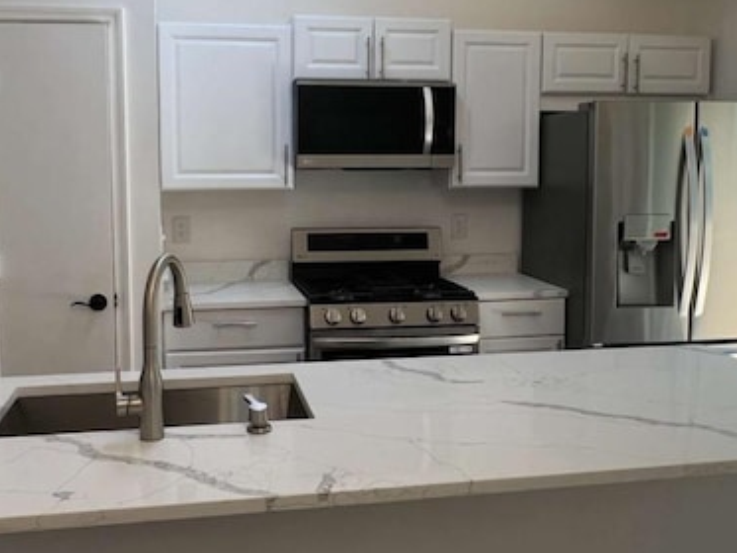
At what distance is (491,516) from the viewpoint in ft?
5.46

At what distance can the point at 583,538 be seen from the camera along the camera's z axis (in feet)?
5.63

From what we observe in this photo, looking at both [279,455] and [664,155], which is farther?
[664,155]

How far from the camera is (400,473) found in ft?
4.62

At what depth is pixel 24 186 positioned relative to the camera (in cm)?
285

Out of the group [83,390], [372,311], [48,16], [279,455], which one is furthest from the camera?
[372,311]

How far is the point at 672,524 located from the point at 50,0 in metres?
2.64

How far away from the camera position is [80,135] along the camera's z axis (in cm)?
286

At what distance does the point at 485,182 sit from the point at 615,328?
0.90 metres

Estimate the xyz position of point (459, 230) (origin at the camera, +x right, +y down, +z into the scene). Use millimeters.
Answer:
(469, -245, 3998)

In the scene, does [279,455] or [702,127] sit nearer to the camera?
[279,455]

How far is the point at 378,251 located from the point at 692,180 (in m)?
1.47

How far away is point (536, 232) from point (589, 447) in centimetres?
241

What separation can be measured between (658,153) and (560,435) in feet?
6.68

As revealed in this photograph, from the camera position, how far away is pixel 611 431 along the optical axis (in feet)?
5.39

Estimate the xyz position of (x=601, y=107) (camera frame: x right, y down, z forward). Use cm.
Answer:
(97, -71, 321)

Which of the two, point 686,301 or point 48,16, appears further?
point 686,301

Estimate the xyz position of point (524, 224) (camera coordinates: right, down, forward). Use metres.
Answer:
(0.81, -0.28, 4.02)

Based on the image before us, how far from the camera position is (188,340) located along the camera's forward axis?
3.21 metres

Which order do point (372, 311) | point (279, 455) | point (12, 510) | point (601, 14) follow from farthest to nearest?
point (601, 14)
point (372, 311)
point (279, 455)
point (12, 510)

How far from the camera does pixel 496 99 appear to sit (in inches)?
142

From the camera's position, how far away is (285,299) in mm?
3301

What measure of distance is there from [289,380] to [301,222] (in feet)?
6.28
